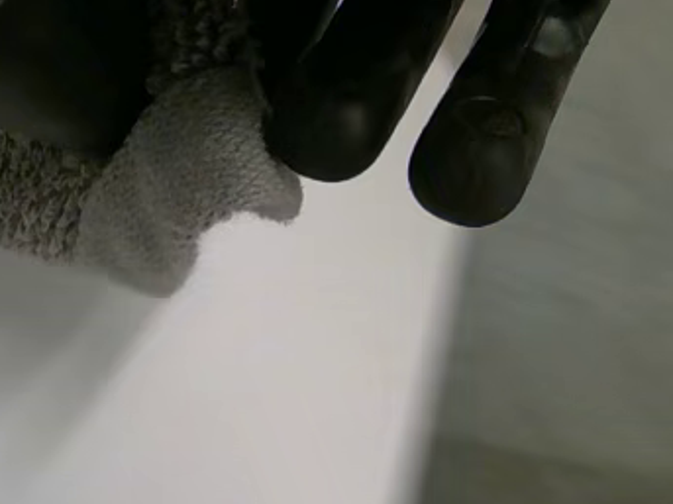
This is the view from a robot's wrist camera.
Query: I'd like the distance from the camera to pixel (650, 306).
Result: 746 mm
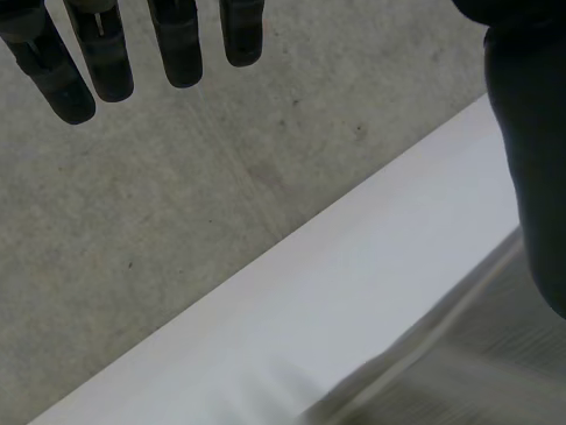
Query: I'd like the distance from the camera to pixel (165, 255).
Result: 650 mm
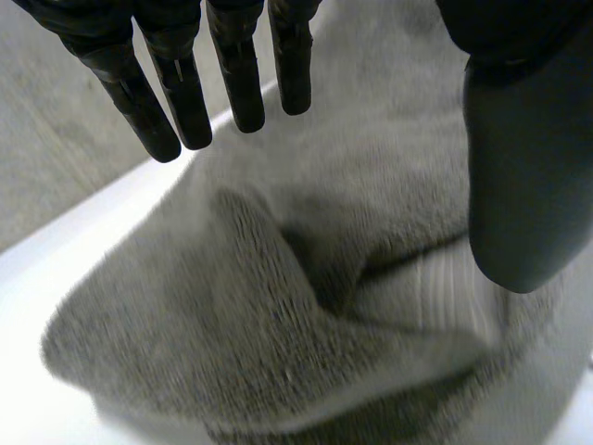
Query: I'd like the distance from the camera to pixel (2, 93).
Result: 539 mm
